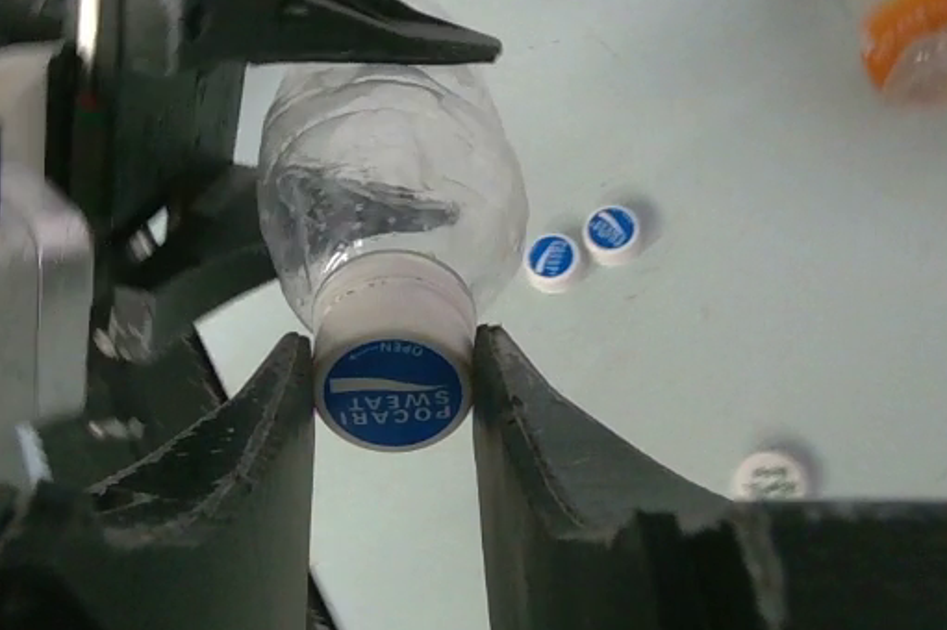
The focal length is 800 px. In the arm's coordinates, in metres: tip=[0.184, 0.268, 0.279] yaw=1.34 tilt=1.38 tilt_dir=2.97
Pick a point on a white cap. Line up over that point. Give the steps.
White cap: pixel (395, 302)
Going straight down, the gripper lands at: (395, 343)
Error right in the picture ≈ 0.005 m
Error up in the picture ≈ 0.002 m
Picture right, in the arm's axes = (cos(yaw), sin(yaw)) = (cos(1.34), sin(1.34)) = (0.229, 0.973)
Picture up, in the arm's axes = (-sin(yaw), cos(yaw)) = (-0.973, 0.229)
Move = error right × picture right + error up × picture up = 0.005 × (0.229, 0.973) + 0.002 × (-0.973, 0.229) = (-0.001, 0.005) m
New position = tip + move = (0.184, 0.268) + (-0.001, 0.005) = (0.183, 0.273) m
Length of the move = √((-0.001)² + 0.005²) = 0.005 m
Lined up to begin with (within 0.02 m)? 0.005 < 0.02, so yes
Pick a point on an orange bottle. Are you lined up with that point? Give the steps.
Orange bottle: pixel (940, 13)
Going straight down, the gripper lands at: (395, 343)
Error right in the picture ≈ 0.193 m
Error up in the picture ≈ 0.209 m
Picture right, in the arm's axes = (cos(yaw), sin(yaw)) = (cos(1.34), sin(1.34)) = (0.229, 0.973)
Picture up, in the arm's axes = (-sin(yaw), cos(yaw)) = (-0.973, 0.229)
Move = error right × picture right + error up × picture up = 0.193 × (0.229, 0.973) + 0.209 × (-0.973, 0.229) = (-0.159, 0.236) m
New position = tip + move = (0.184, 0.268) + (-0.159, 0.236) = (0.025, 0.504) m
Length of the move = √((-0.159)² + 0.236²) = 0.285 m
Lined up (within 0.02 m)? 0.285 ≥ 0.02, so no
